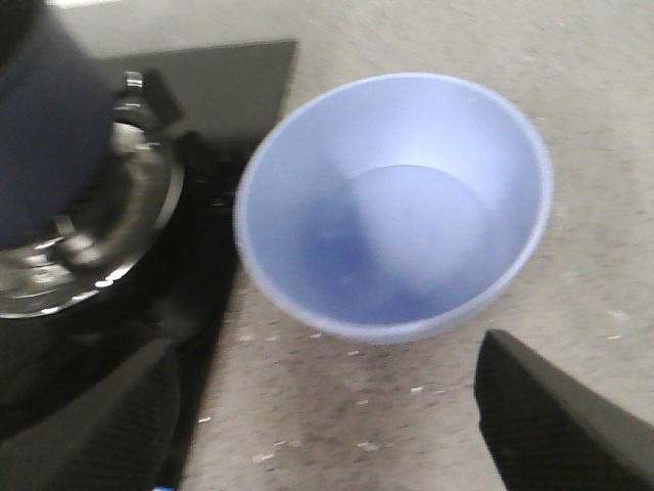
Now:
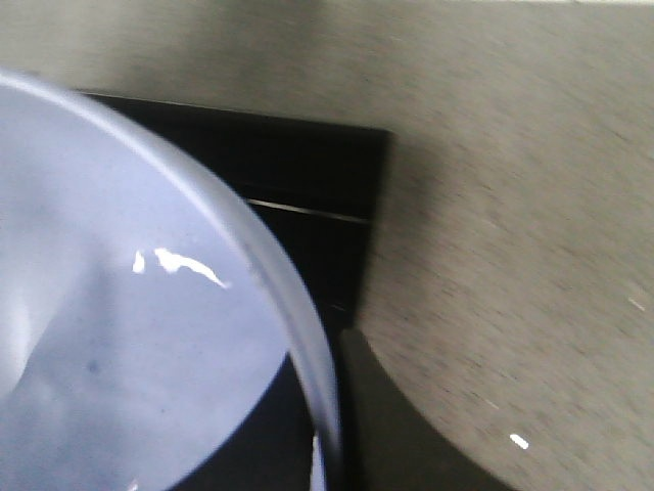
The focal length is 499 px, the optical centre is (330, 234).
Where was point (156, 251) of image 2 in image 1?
out of view
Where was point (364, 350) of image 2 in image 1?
on the gripper
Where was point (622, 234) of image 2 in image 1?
[478, 68]
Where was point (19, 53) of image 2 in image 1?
out of view
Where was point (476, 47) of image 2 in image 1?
out of view
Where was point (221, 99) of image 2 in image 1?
[150, 47]
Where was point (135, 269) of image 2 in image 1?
out of view
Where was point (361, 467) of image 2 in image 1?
on the gripper
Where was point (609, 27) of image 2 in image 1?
out of view
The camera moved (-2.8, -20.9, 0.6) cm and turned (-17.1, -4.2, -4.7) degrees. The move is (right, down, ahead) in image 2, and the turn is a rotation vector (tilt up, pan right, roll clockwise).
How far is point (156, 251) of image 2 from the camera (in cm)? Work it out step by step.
In image 1: out of view, so can't triangulate
Estimated depth ≈ 16.0 cm
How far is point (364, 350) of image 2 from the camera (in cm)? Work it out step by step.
In image 1: it moves with the camera, so can't triangulate
Estimated depth ≈ 10.4 cm
